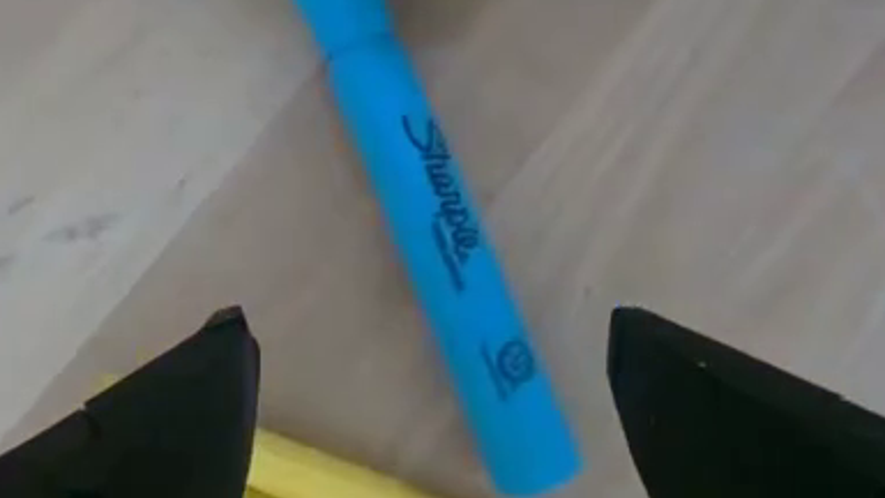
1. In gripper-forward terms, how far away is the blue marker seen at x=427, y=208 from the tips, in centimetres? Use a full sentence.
Measured along the approach axis, the fingertips are short of the blue marker seen at x=427, y=208 by 3.9 cm.
